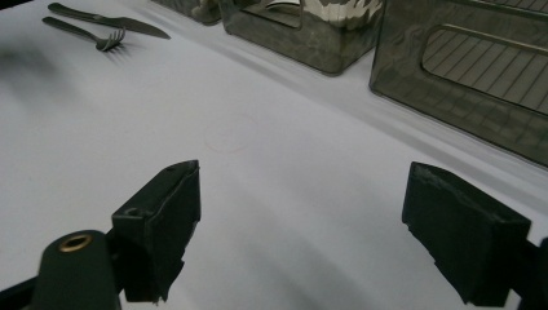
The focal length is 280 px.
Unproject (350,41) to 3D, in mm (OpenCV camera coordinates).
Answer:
(60, -88, 218)

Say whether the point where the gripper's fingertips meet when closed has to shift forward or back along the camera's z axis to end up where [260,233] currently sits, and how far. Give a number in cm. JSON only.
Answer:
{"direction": "forward", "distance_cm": 3.7}

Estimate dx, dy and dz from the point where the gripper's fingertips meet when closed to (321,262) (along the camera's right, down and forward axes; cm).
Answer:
(1.4, 4.6, 2.3)

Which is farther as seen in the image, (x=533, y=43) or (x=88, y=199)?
(x=88, y=199)

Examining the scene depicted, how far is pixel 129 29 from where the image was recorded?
13.04 inches

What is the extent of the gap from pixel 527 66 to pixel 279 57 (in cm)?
19.6

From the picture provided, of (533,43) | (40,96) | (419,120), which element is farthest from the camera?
(40,96)

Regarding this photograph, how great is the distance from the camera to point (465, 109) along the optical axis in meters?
0.169

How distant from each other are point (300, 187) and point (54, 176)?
0.170 m

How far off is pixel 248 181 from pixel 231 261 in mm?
49

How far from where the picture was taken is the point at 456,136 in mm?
176

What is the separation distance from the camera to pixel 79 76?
278mm

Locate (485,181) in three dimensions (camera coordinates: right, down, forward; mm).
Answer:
(116, 15, 153)

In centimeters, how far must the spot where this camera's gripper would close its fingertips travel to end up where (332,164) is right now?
6.7

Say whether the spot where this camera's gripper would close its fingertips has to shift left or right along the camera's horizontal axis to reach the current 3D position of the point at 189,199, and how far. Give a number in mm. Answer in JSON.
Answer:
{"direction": "left", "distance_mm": 33}

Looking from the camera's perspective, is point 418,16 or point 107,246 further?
point 418,16

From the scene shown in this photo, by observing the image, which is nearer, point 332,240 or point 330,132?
point 332,240

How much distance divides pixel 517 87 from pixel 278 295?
22.1cm

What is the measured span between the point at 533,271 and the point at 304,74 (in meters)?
0.204

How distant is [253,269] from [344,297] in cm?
4.4

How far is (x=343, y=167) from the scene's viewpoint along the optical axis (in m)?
0.171

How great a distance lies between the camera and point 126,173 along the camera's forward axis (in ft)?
0.615

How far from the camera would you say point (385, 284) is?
0.413 ft

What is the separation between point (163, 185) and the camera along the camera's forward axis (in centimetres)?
7.6

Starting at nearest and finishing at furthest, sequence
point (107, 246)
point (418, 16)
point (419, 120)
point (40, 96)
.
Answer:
point (107, 246)
point (418, 16)
point (419, 120)
point (40, 96)

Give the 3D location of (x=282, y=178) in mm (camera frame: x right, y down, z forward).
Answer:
(5, 15, 171)

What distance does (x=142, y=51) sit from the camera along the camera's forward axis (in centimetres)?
29.7
